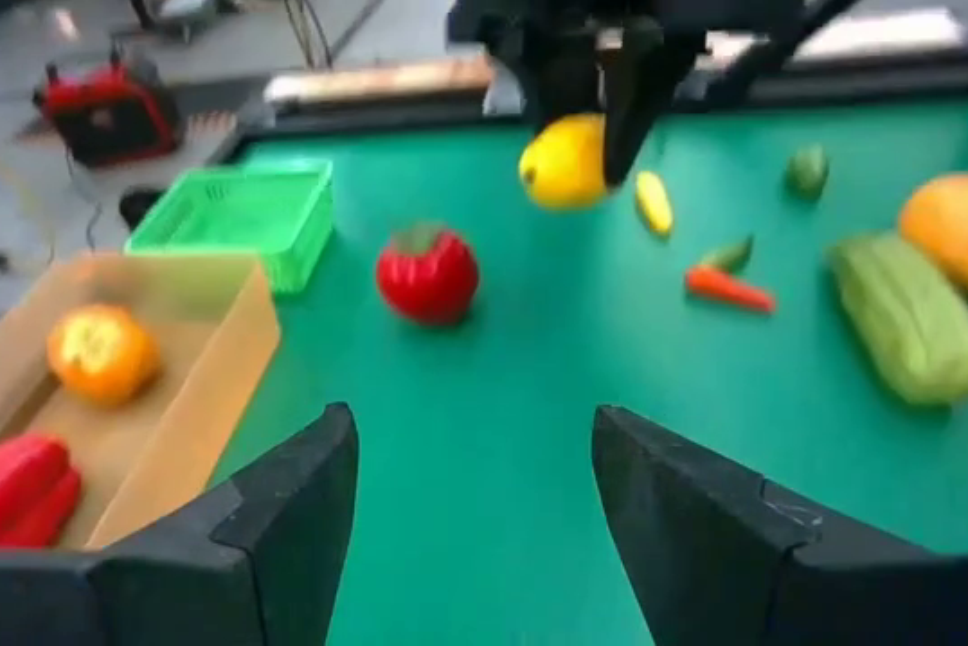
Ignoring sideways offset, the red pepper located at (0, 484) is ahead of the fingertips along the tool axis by 17.2 centimetres.
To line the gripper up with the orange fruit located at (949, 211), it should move 29.1 centimetres right and 0.5 centimetres up.
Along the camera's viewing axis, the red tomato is 37.7 centimetres out.
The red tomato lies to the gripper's left.
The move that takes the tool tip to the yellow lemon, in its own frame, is 6.0 centimetres right, 3.3 centimetres up and 21.6 centimetres forward.
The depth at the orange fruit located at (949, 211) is 33.2 centimetres.
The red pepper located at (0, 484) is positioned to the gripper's left.
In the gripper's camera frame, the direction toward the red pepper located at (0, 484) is down.
